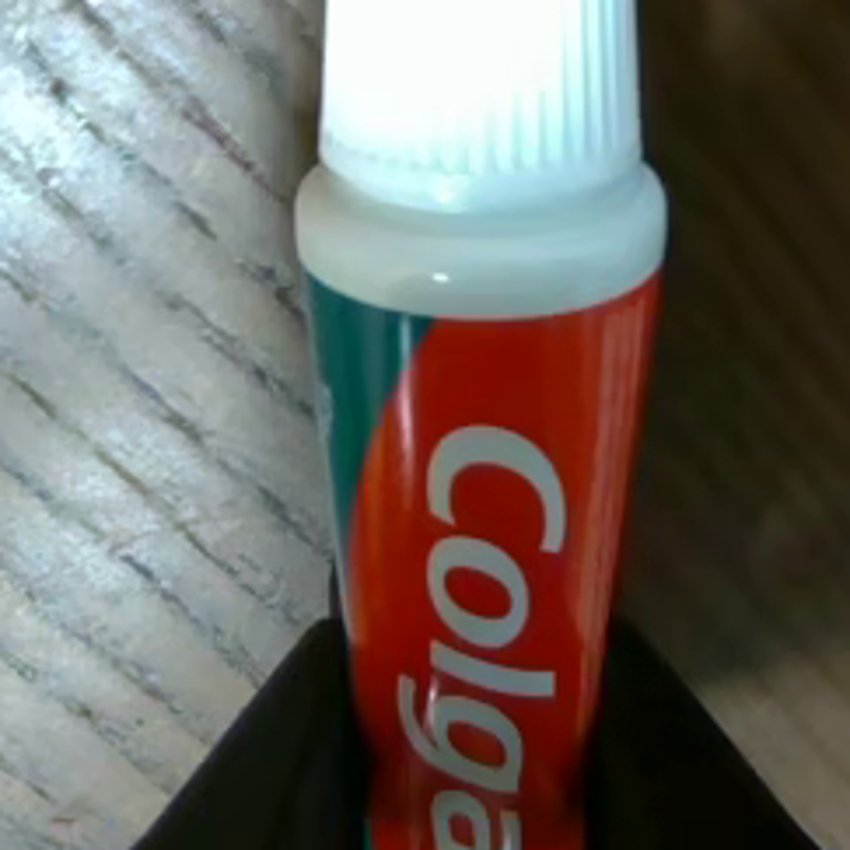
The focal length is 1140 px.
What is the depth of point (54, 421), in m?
0.089
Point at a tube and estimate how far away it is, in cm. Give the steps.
Position in the image: (484, 201)
Opposite edges: (320, 363), (645, 363)
Apparent size = 645 - 320 = 325 px
Real size ≈ 1.9 cm
Distance = focal length × real size / apparent size = 1140 × 1.9 / 325 = 6.7 cm
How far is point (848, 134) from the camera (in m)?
0.079
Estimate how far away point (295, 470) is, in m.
0.090
